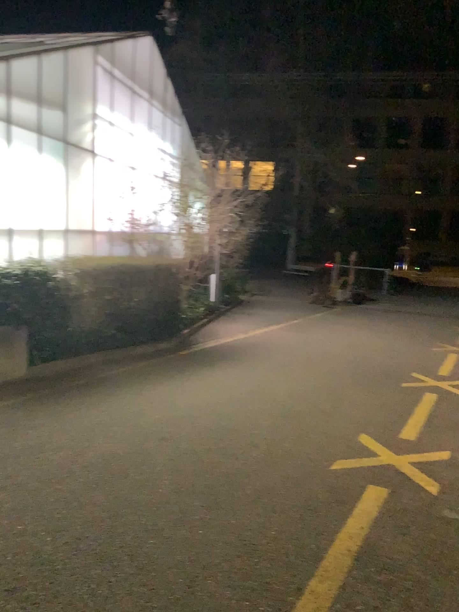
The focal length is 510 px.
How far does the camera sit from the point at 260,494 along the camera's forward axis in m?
3.57

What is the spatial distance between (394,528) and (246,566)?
1.04 metres

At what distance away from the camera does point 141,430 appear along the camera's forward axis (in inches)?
185

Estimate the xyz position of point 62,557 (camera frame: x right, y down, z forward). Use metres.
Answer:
(-0.91, 1.41, 2.78)

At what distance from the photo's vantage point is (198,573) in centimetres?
269

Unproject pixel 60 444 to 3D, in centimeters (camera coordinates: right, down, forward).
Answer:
(-142, 123, 428)

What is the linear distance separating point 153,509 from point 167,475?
1.66ft

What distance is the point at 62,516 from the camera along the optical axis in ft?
10.4

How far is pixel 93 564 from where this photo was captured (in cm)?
273

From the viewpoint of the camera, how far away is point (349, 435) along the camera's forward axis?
466cm

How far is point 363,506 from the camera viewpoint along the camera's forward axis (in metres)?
3.44

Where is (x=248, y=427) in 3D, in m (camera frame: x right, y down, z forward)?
(0.19, 1.23, 4.84)

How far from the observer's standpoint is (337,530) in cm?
314

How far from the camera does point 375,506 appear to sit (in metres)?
3.45
